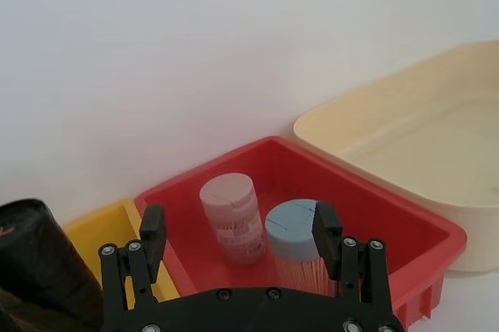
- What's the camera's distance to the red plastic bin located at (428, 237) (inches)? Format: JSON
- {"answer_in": 9.7}
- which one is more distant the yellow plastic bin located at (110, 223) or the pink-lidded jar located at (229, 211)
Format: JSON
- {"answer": "yellow plastic bin"}
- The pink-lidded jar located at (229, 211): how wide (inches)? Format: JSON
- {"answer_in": 1.8}
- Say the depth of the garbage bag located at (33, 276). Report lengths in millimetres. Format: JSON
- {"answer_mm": 175}
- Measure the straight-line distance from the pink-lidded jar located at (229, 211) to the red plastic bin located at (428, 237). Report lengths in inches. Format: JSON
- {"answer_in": 6.0}
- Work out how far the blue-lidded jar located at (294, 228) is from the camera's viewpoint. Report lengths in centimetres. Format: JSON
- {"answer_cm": 24.7}
